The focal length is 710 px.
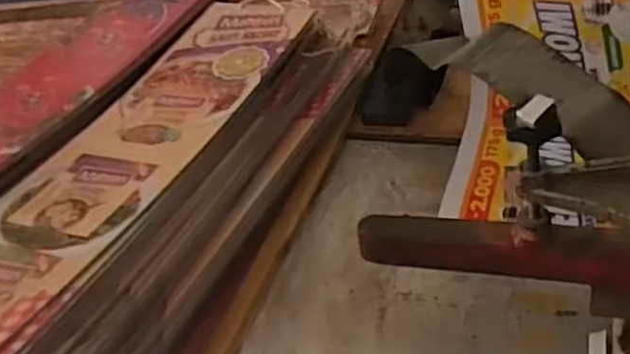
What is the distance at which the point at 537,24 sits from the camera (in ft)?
2.173

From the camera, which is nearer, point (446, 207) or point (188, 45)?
point (446, 207)

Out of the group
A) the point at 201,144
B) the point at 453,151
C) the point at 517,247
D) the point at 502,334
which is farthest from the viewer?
the point at 453,151

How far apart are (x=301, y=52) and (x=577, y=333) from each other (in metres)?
0.406

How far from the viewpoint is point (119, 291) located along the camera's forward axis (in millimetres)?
536

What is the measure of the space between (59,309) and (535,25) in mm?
470

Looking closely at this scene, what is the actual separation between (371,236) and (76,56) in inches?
15.95

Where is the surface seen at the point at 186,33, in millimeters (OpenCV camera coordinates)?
(-131, -151, 783)

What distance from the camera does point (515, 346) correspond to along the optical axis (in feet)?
1.693

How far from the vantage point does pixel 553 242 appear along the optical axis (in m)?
0.467

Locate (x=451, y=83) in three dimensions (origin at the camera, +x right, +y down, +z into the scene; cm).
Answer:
(15.5, -10.5, 78.6)

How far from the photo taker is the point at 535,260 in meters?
0.476

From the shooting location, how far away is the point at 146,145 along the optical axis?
637 mm

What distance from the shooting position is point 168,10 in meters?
0.820

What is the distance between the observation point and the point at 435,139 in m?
0.735

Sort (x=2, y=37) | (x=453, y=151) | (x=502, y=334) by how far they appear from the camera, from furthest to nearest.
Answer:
(x=2, y=37), (x=453, y=151), (x=502, y=334)

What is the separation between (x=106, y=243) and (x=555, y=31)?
44.4 cm

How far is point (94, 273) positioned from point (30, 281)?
0.130ft

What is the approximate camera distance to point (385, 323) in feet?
1.837

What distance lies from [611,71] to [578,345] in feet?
0.985

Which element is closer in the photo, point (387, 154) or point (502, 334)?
point (502, 334)

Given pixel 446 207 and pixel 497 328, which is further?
pixel 446 207

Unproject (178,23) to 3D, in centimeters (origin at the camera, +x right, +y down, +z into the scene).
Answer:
(-14.1, -16.6, 80.1)
